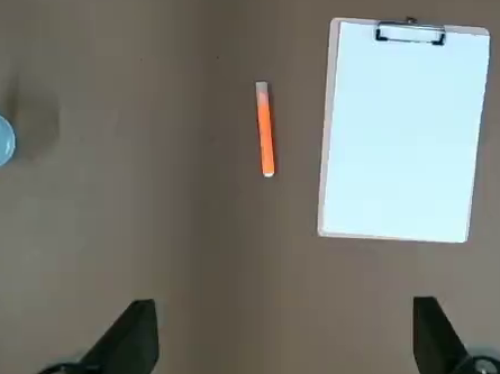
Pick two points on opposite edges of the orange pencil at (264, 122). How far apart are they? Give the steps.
Real size ≈ 13.4 cm
Edges: (261, 81), (268, 176)
Size in pixels = √((268 - 261)² + (176 - 81)²) = 95 px
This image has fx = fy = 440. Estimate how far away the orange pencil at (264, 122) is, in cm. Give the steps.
Distance = focal length × real size / size in pixels = 440 × 13.4 / 95 = 62.1 cm
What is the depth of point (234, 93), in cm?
60.7
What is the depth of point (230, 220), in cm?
62.6
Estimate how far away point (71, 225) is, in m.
0.62
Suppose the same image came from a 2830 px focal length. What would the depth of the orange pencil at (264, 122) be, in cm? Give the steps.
Distance = focal length × real size / size in pixels = 2830 × 13.4 / 95 = 399.2 cm
